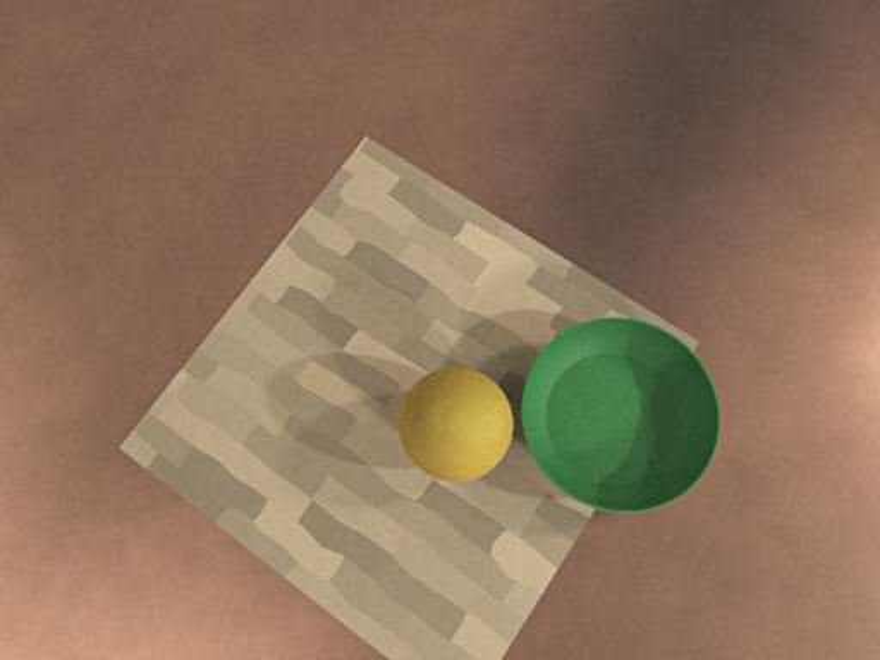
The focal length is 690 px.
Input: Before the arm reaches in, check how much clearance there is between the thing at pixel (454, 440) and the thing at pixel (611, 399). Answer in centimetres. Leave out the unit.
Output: 0.6
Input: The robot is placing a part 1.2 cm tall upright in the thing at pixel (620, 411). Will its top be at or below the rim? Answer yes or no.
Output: Yes.
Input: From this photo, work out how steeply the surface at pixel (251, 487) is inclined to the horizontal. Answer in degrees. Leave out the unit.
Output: 0
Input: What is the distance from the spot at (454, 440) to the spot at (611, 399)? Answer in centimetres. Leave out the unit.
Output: 11.6
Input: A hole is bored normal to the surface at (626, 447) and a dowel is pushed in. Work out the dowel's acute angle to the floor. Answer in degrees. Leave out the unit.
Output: 90
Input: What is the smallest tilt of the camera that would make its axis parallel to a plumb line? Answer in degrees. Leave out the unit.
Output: 15
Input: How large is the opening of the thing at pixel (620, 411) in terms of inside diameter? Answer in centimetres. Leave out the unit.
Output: 11.2
